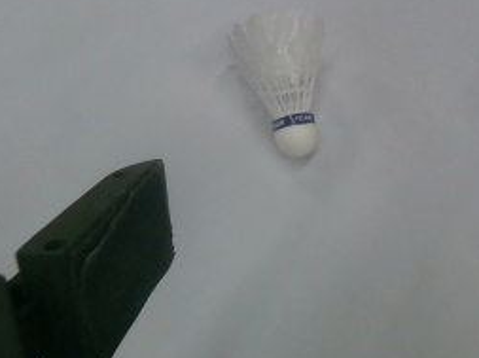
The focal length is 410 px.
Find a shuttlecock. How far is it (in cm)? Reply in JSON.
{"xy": [284, 88], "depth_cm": 24.0}
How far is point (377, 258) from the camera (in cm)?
23.8
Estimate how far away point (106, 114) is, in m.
0.234
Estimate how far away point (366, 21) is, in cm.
32.8
